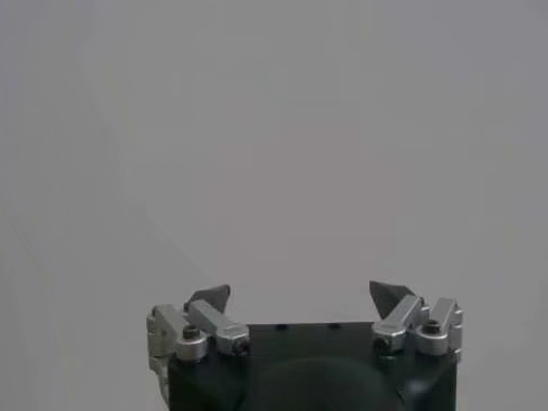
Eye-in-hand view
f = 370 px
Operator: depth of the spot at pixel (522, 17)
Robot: It's 50.0 centimeters away.
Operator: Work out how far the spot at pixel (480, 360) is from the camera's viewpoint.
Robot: 47.8 centimeters, roughly.
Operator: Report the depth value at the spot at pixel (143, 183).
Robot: 47.6 centimeters.
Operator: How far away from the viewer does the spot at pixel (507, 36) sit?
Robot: The spot at pixel (507, 36) sits about 50.1 centimeters away.
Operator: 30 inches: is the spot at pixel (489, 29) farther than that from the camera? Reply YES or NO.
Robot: NO
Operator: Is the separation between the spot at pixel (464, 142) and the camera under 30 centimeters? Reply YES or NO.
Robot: NO
